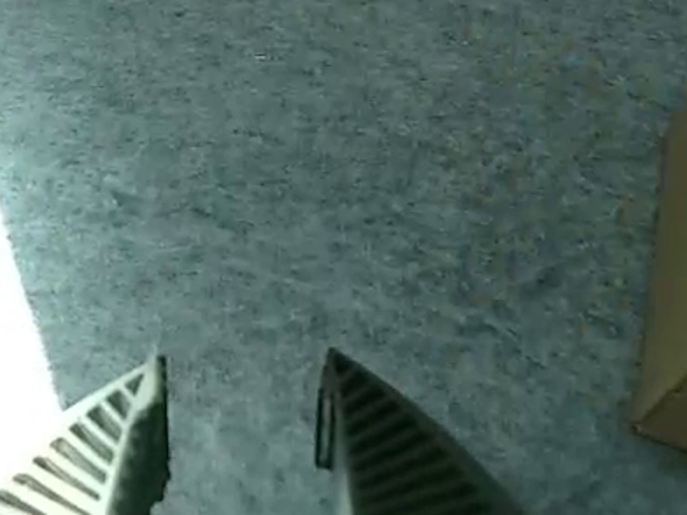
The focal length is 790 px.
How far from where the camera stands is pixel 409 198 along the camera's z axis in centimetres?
25.9

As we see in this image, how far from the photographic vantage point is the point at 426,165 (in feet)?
0.879

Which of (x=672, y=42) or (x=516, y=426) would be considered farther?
(x=672, y=42)

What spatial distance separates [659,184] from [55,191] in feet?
0.649

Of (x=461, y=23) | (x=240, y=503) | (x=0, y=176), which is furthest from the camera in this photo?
(x=461, y=23)

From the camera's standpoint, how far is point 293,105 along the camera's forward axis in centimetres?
27.8

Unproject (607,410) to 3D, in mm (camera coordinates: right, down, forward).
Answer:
(70, 41, 223)

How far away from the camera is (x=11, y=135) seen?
25.6 cm

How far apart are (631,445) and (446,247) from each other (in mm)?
75

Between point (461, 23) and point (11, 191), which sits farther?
point (461, 23)

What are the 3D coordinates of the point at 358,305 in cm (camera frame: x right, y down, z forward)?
(0.4, 1.4, 23.2)

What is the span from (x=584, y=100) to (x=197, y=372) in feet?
0.567

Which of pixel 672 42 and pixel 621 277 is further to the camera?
pixel 672 42

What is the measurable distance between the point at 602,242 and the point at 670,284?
0.029 m

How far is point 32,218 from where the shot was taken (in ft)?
0.778

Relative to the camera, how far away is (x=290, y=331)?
0.224m

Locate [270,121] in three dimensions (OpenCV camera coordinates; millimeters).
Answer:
(-25, -47, 273)

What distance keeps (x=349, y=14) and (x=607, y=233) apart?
0.423 ft

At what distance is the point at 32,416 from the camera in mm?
200

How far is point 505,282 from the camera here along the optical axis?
9.58 inches

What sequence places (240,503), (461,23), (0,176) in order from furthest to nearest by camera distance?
(461,23)
(0,176)
(240,503)

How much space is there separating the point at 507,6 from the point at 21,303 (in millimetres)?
219

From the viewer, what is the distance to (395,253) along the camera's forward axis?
24.5 cm
